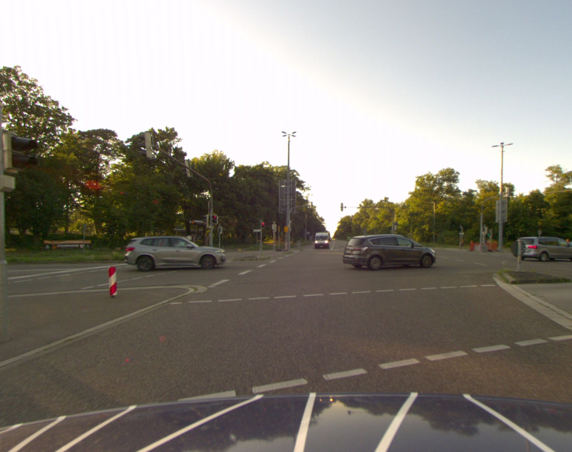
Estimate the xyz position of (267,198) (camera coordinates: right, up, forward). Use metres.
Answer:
(-3.18, 5.08, 58.04)

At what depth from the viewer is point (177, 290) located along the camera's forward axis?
396 inches

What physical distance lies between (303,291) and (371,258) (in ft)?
16.9

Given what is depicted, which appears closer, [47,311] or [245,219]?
[47,311]

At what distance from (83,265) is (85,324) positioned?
547 inches

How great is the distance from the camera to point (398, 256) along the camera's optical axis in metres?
13.4

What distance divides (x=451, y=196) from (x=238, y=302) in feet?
261

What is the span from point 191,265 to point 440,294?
10897mm

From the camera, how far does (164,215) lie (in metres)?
40.5

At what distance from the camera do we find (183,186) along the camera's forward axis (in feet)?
146

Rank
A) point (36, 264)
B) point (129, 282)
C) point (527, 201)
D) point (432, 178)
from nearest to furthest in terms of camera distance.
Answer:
1. point (129, 282)
2. point (36, 264)
3. point (527, 201)
4. point (432, 178)

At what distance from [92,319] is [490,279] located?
41.0ft

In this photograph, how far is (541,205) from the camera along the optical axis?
58315mm

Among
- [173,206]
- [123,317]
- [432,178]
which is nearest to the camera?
[123,317]

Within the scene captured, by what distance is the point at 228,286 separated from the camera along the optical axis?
1032 cm

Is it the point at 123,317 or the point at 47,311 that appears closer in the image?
the point at 123,317

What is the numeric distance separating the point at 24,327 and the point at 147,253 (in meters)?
8.09

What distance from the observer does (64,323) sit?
6302mm

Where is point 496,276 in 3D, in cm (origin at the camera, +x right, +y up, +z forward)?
(864, -205, 1142)

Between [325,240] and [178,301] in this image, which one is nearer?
[178,301]

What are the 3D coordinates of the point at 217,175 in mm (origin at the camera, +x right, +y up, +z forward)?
(-10205, 7595, 47371)

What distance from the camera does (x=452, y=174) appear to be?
71222 millimetres

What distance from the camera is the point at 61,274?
14.4 meters
